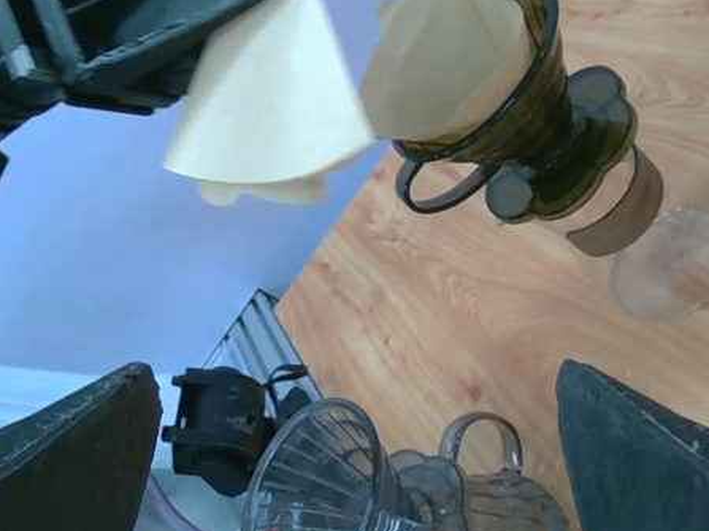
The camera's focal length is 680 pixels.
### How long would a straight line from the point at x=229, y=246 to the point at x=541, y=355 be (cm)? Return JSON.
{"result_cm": 45.3}

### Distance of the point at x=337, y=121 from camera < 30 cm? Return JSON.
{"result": true}

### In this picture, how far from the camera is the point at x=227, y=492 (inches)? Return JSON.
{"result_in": 21.5}

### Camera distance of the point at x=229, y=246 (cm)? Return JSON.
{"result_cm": 82.8}

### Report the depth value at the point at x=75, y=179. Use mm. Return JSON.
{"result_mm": 739}

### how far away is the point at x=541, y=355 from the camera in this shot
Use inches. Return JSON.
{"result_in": 19.3}

